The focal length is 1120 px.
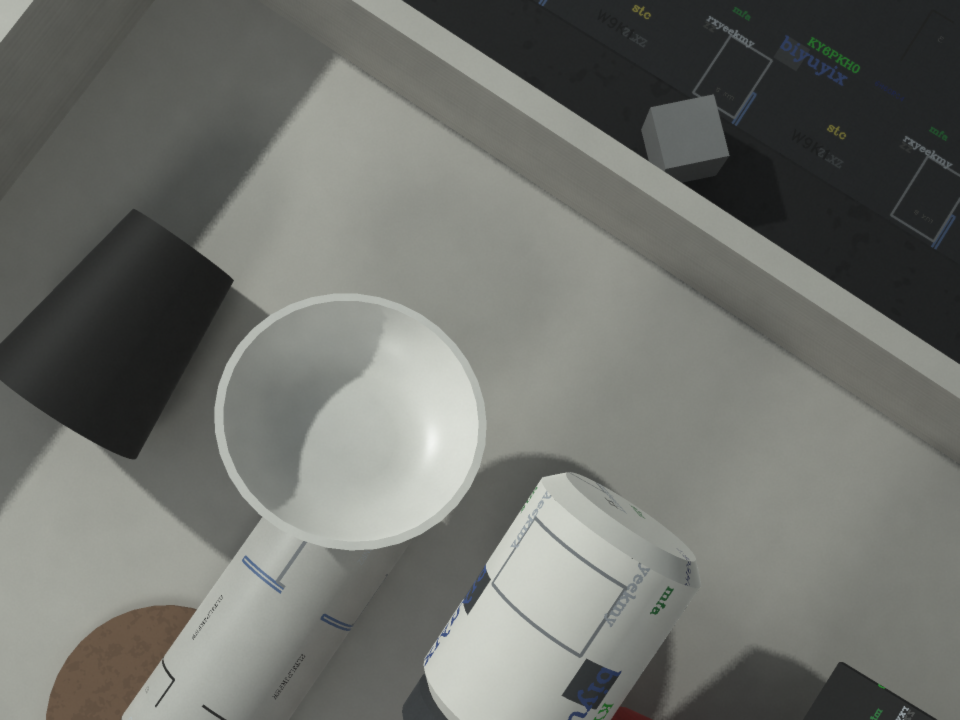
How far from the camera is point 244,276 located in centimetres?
48.4

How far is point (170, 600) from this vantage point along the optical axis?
1.526 ft

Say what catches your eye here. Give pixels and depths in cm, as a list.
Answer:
- block (686, 138): 46.8 cm
- cup (116, 334): 41.8 cm

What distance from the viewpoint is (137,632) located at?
1.507ft

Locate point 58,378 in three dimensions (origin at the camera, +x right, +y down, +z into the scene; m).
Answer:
(-0.154, 0.007, 0.411)

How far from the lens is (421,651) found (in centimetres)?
46.2

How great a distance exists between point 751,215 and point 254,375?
229 mm

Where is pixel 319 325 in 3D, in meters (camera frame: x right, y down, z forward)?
(-0.060, -0.013, 0.417)

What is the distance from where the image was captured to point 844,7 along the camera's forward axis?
117.2cm

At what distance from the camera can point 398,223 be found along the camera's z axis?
0.488 m

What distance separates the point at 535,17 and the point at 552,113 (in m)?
0.105

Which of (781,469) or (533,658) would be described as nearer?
(533,658)

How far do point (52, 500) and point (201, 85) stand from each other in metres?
0.191

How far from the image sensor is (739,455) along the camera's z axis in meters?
0.473

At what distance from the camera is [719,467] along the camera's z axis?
1.551 feet

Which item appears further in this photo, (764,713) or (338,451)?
(764,713)

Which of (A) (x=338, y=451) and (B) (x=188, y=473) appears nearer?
(A) (x=338, y=451)

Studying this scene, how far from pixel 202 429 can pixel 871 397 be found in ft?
0.921
